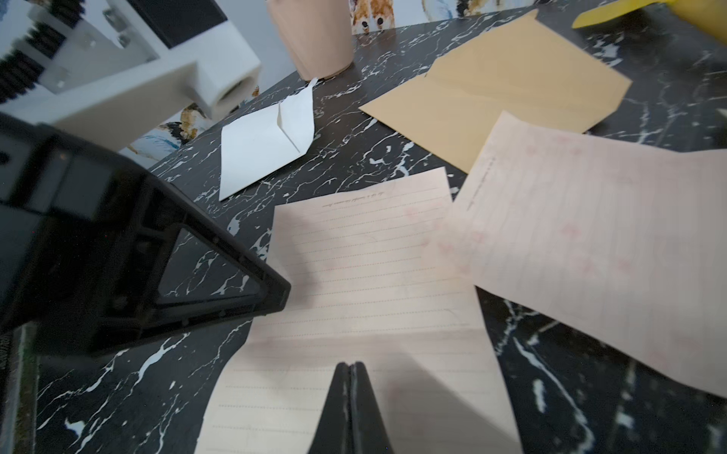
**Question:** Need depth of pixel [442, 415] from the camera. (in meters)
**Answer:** Roughly 0.108 m from the viewpoint.

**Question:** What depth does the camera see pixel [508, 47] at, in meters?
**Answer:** Close to 0.257 m.

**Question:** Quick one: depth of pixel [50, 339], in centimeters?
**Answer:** Maybe 7.6 cm.

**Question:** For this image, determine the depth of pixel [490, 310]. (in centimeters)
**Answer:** Maybe 13.0 cm.

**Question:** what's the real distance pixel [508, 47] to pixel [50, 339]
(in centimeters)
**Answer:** They're about 36.9 cm apart.

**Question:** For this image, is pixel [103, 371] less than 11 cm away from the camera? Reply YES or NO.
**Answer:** NO.

